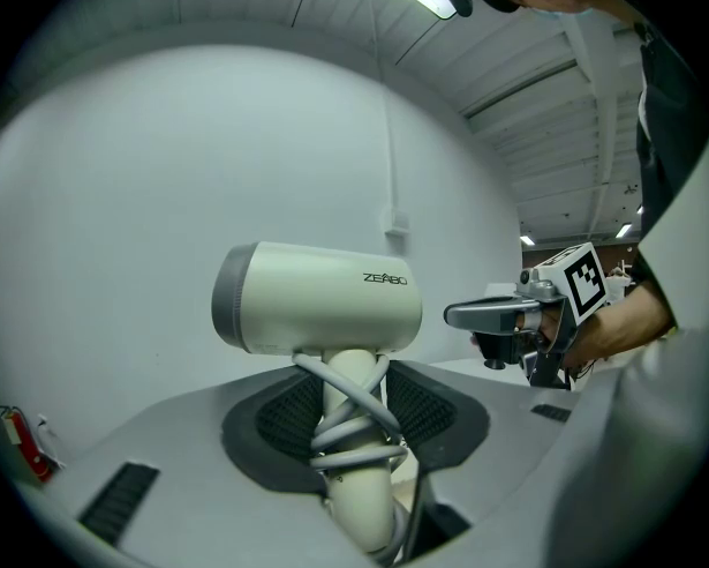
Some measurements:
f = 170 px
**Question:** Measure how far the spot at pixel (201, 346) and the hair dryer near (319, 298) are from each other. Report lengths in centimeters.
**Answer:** 50.6 cm.

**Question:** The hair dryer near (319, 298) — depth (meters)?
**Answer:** 0.079 m.

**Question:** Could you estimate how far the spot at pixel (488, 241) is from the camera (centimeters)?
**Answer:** 101.5 cm.

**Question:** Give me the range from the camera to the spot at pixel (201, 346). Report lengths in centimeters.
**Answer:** 35.9 cm.

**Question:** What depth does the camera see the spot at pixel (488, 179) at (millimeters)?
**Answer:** 1088 mm.

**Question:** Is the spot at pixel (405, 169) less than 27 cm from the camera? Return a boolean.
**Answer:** False

